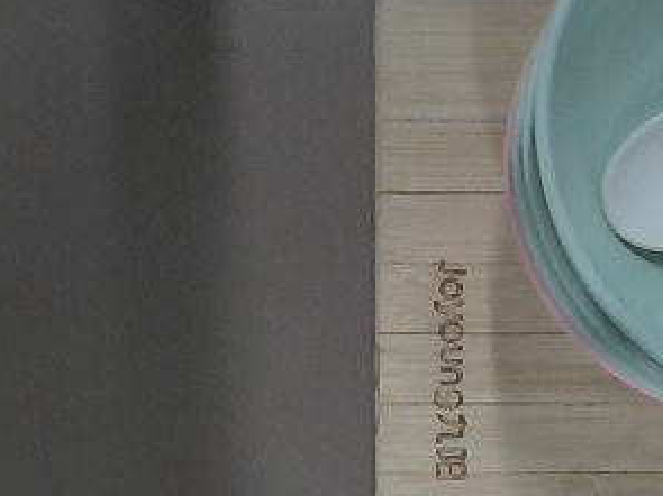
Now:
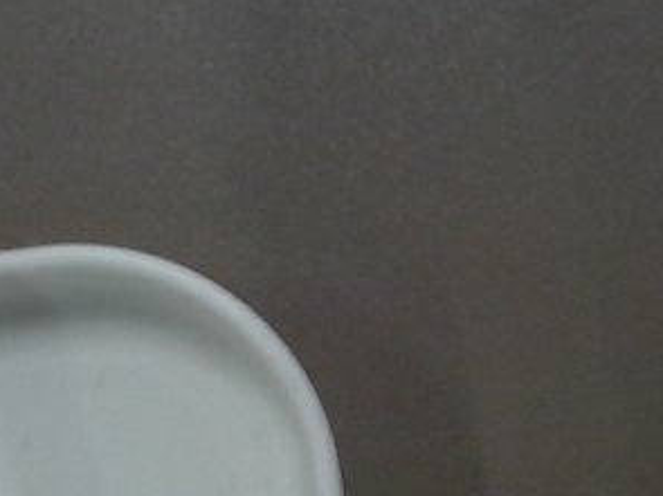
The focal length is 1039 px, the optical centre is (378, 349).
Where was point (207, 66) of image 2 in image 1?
out of view
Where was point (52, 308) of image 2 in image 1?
out of view
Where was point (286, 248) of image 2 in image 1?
out of view
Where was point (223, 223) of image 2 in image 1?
out of view
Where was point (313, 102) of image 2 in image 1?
out of view
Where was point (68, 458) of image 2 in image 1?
out of view
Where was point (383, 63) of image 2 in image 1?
out of view
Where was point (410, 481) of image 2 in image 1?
out of view
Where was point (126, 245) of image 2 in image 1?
out of view
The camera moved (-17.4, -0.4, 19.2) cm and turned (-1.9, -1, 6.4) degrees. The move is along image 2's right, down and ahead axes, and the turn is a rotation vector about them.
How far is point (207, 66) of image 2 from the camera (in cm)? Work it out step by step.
Match in image 1: out of view, so can't triangulate
Depth by eye ≈ 15.0 cm
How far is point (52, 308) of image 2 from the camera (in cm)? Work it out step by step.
Match in image 1: out of view, so can't triangulate
Depth by eye ≈ 15.2 cm
